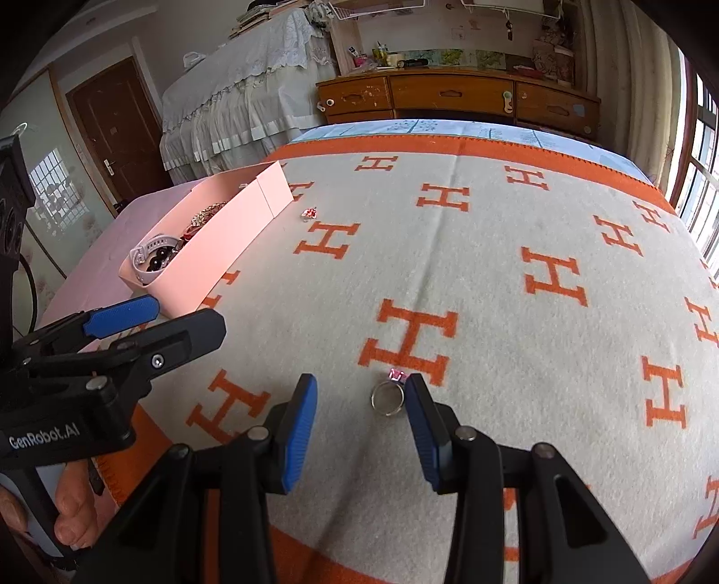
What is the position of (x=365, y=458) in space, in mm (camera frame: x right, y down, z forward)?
(2, 67, 111)

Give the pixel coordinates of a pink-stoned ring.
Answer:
(389, 395)

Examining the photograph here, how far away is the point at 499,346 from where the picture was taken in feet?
0.427

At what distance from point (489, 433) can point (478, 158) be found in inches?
11.53

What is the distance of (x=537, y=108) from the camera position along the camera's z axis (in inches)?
24.81

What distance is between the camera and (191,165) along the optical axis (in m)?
1.470

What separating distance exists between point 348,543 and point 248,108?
1.548 meters

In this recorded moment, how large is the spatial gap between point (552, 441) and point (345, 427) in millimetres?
100

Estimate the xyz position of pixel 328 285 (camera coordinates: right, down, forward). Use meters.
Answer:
(-0.021, -0.016, 0.182)

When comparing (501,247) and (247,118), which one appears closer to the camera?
(501,247)

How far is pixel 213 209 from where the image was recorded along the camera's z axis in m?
0.289

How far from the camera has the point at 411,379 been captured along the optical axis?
11.0 cm

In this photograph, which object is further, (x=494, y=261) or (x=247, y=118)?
(x=247, y=118)

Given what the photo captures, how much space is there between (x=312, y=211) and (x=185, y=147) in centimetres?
192.5

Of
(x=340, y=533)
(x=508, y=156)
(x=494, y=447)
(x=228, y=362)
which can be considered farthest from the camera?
(x=508, y=156)

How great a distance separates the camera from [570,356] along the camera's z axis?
0.376 feet

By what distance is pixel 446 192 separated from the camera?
0.228 meters

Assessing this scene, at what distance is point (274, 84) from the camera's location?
918 millimetres
